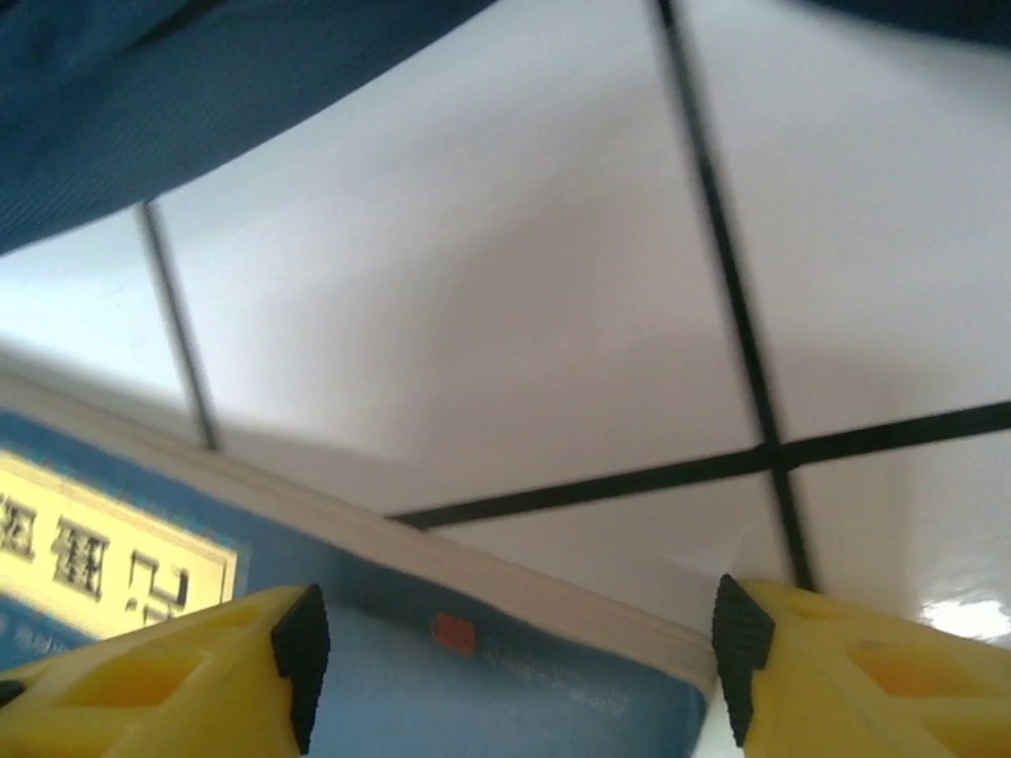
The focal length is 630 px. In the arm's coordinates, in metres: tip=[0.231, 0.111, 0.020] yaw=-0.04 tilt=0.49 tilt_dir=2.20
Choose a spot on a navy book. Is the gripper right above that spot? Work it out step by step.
Navy book: pixel (395, 664)
Spot straight below the gripper: (527, 603)
Error right in the image ≈ -0.022 m
Error up in the image ≈ -0.012 m
Image right, in the arm's axes = (cos(yaw), sin(yaw)) = (cos(-0.04), sin(-0.04)) = (0.999, -0.040)
Image up, in the arm's axes = (-sin(yaw), cos(yaw)) = (0.040, 0.999)
Move = error right × image right + error up × image up = -0.022 × (0.999, -0.040) + (-0.012) × (0.040, 0.999) = (-0.022, -0.011) m
Goal = tip + move = (0.231, 0.111) + (-0.022, -0.011) = (0.209, 0.100) m
Distance to move = √((-0.022)² + (-0.011)²) = 0.025 m
Lined up (within 0.02 m)? 0.025 ≥ 0.02, so no
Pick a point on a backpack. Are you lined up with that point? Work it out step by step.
Backpack: pixel (158, 95)
Spot straight below the gripper: (527, 603)
Error right in the image ≈ -0.053 m
Error up in the image ≈ 0.080 m
Image right, in the arm's axes = (cos(yaw), sin(yaw)) = (cos(-0.04), sin(-0.04)) = (0.999, -0.040)
Image up, in the arm's axes = (-sin(yaw), cos(yaw)) = (0.040, 0.999)
Move = error right × image right + error up × image up = -0.053 × (0.999, -0.040) + 0.080 × (0.040, 0.999) = (-0.050, 0.082) m
Goal = tip + move = (0.231, 0.111) + (-0.050, 0.082) = (0.181, 0.193) m
Distance to move = √((-0.050)² + 0.082²) = 0.096 m
Lined up (within 0.02 m)? 0.096 ≥ 0.02, so no
